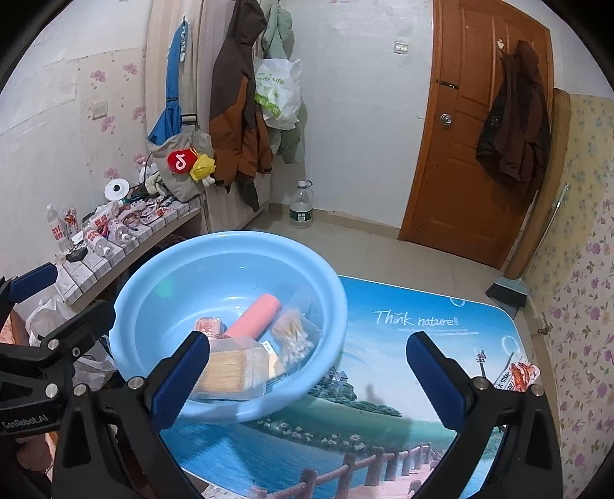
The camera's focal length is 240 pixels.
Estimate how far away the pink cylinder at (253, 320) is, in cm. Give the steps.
True size ≈ 3.5 cm
Edge pixels: (244, 311), (263, 330)
Size in the image = √((263 − 244)² + (330 − 311)²) = 27 px
Distance from the camera = focal length × true size / size in the image = 240 × 3.5 / 27 = 31.1 cm
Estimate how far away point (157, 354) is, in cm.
22.5
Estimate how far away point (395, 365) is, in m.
0.272
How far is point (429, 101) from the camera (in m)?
1.009
